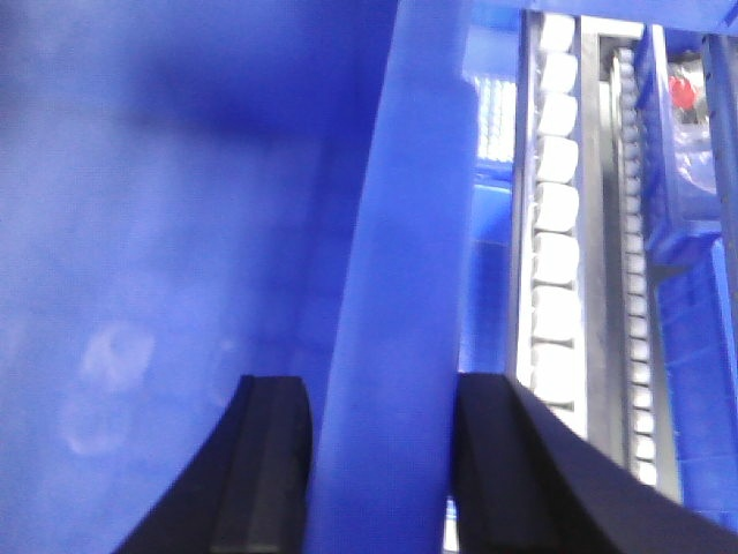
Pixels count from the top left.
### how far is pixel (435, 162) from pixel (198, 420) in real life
~17.8 cm.

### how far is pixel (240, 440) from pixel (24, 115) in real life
~29.7 cm.

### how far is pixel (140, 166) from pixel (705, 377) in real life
~75.1 cm.

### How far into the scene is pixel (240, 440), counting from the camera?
~9.2 cm.

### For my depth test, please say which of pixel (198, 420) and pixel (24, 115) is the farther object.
Pixel (24, 115).

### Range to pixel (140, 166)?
~30.2 cm.

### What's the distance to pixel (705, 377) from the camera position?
~75.6 cm.

